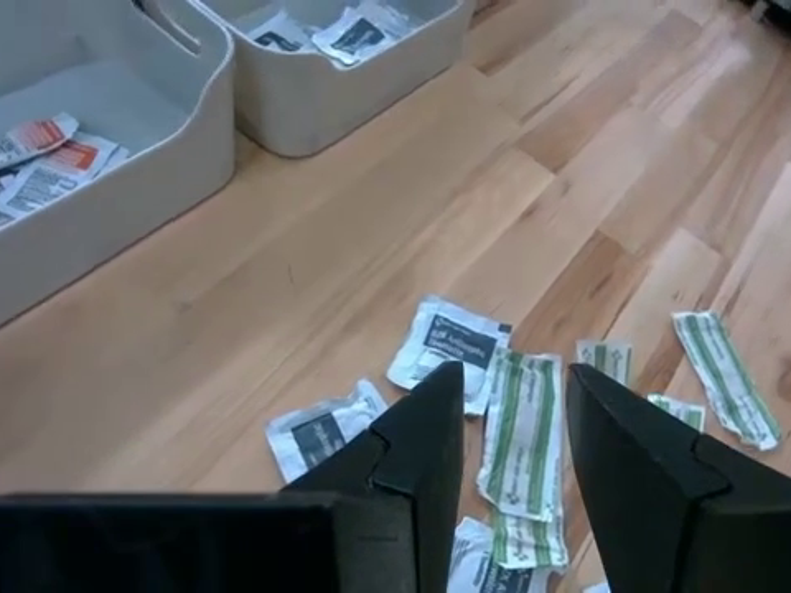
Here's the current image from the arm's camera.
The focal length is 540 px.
**How far ahead along the tool axis is the green-white strip at (739, 406) from the TCP (cm)?**
about 17.2 cm

**Going 18 cm along the direction the fingers point: short of the green strip at (508, 414) still? Write 1 for yes and 0 for no.**
0

**What move in the plane at right angles to the fingers makes the tool tip face the green-white strip at (739, 406) head-on (cm)?**
14.7 cm right, then 10.7 cm down

**In the gripper's frame, where vertically is the green strip at (508, 414) compared with the gripper's line of pointing (cm)?**
9.0 cm down

